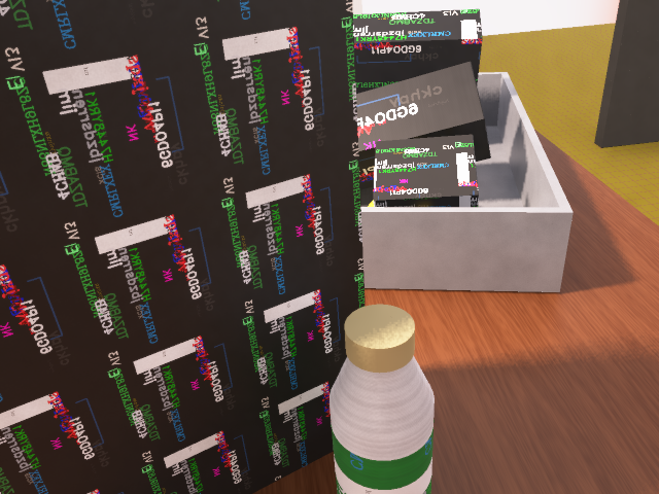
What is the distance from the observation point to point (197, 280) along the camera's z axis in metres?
0.263

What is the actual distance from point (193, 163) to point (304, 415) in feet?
0.555

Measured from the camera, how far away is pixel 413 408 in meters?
0.254

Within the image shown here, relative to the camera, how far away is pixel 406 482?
0.882ft

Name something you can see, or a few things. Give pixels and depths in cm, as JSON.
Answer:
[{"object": "bottle", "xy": [381, 408], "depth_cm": 25.0}, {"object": "box", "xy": [425, 172], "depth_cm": 51.7}]

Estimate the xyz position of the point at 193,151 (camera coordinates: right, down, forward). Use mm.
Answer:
(-55, -38, 237)

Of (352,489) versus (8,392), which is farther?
(352,489)

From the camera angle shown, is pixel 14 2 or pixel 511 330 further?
pixel 511 330

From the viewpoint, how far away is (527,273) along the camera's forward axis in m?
0.483

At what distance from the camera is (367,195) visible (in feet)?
2.166

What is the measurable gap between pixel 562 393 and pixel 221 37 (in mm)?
317

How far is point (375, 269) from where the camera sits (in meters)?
0.500

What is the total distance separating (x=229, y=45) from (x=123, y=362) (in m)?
0.144

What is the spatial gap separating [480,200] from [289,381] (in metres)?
0.382

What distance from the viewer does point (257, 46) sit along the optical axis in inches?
9.13

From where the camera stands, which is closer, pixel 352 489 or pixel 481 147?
pixel 352 489

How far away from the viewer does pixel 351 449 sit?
0.263 m

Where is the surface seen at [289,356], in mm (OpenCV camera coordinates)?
(-21, 58, 312)
